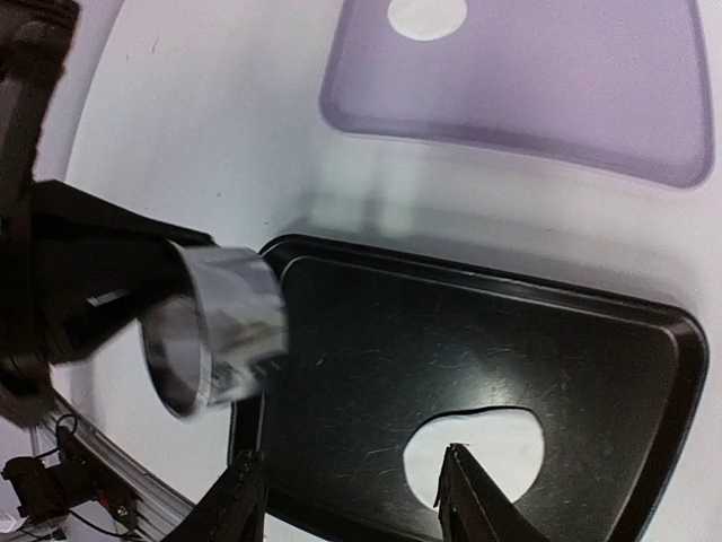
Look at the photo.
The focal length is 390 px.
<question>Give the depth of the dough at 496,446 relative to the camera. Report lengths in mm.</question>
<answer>Maybe 242 mm.</answer>
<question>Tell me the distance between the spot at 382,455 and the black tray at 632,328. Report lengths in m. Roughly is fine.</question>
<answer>0.21 m</answer>
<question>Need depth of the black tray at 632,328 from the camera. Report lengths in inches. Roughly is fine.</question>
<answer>The camera is 8 in from the black tray at 632,328.</answer>
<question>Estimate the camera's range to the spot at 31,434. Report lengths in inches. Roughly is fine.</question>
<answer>It's roughly 19 in from the lens.</answer>
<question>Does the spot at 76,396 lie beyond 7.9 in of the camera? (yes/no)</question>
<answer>yes</answer>
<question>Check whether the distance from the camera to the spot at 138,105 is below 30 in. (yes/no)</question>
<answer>yes</answer>
